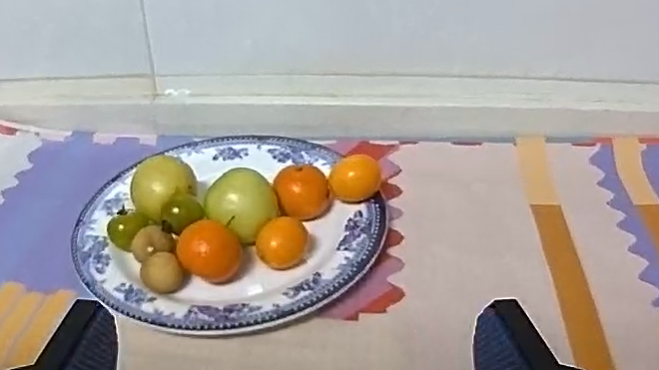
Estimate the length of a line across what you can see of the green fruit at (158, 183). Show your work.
Physical size ~ 4.6 cm
Opposite edges: (133, 202), (185, 164)
Size in the image = sqrt((185 - 133)**2 + (202 - 164)**2) = 64 px
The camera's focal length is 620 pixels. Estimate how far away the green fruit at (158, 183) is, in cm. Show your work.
Depth = focal length * physical size / size in the image = 620 * 4.6 / 64 = 44.6 cm
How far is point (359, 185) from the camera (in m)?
0.419
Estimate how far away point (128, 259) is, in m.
0.399
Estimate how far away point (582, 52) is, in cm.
46.3
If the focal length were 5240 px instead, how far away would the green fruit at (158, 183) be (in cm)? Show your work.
Depth = focal length * physical size / size in the image = 5240 * 4.6 / 64 = 376.6 cm
